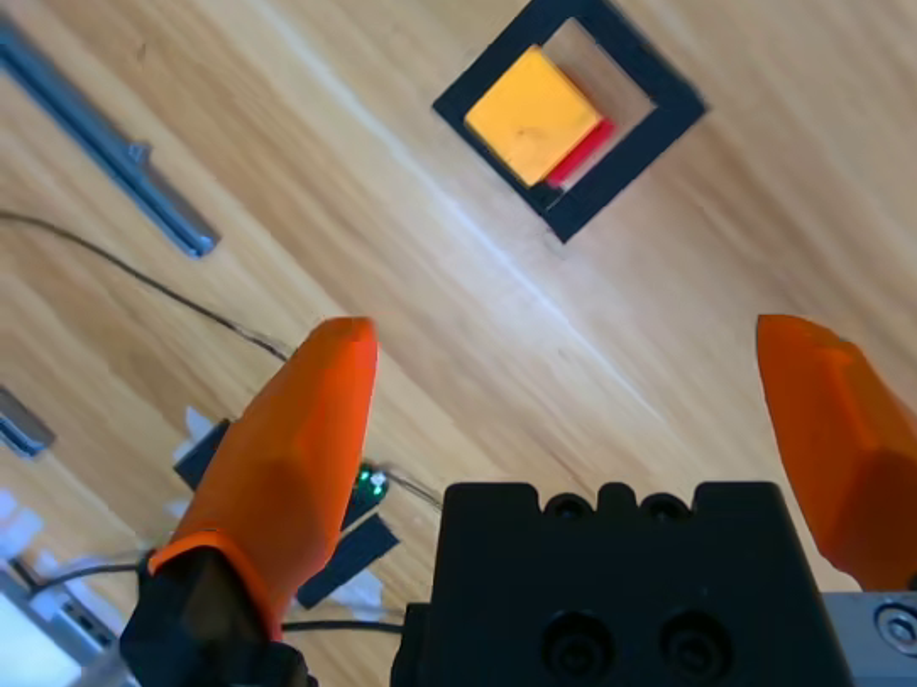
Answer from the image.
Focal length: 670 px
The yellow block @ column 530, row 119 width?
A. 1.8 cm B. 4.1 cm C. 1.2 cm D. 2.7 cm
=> B
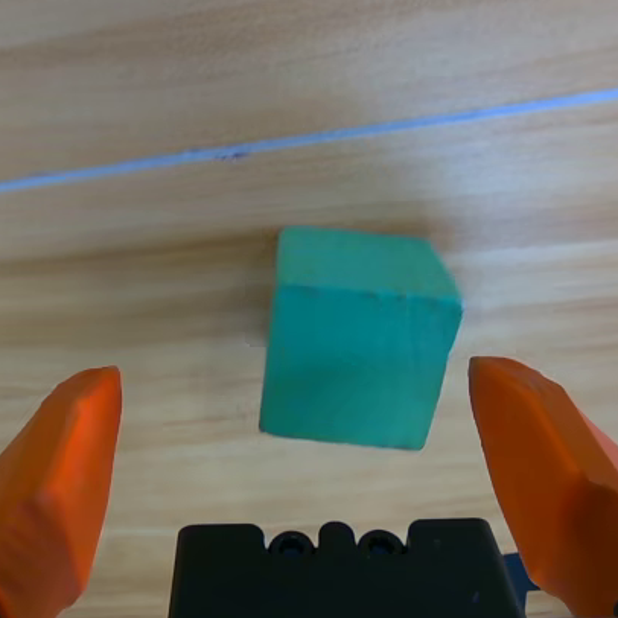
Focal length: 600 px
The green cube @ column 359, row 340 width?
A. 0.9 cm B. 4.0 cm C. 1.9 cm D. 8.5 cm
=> B
